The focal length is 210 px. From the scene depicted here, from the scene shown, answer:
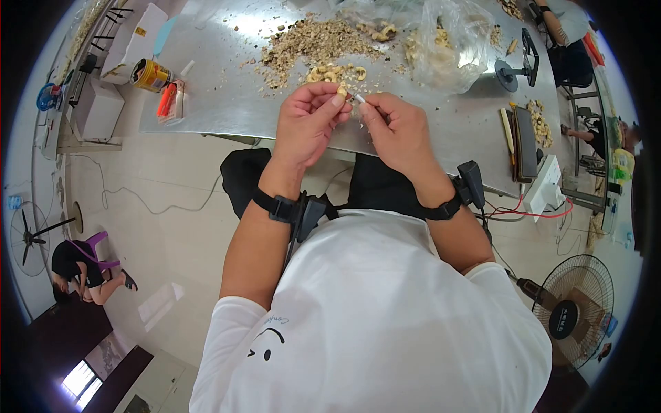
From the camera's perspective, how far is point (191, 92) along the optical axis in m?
0.33

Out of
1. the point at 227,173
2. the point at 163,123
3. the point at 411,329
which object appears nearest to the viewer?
the point at 411,329

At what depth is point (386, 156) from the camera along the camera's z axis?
0.26 m

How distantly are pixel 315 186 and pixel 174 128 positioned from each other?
0.78 m

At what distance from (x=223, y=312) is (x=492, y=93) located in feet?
2.18

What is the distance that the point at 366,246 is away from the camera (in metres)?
0.29

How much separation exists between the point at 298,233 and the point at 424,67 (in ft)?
1.08

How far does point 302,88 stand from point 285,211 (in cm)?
17.9

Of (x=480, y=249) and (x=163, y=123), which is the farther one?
(x=163, y=123)

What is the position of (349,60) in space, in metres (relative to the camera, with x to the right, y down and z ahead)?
(0.041, -0.262, 0.319)

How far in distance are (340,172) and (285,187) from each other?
78.2cm

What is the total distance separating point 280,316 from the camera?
21.2cm

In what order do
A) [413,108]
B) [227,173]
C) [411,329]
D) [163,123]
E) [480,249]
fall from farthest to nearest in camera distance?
[227,173] > [163,123] > [480,249] > [413,108] > [411,329]

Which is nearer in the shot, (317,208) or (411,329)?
(411,329)

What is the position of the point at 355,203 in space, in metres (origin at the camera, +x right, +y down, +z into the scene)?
(0.064, 0.000, 0.462)

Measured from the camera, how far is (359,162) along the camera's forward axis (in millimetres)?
498

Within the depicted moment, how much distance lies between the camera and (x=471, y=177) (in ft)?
0.82

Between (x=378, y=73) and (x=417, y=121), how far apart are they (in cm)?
16.2

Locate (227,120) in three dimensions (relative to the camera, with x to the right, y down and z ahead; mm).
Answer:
(-184, -154, 336)

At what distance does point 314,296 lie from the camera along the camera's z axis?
0.799ft

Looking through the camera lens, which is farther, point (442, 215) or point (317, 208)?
point (317, 208)

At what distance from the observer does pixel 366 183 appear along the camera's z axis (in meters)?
0.46

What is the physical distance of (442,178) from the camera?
26.1 cm
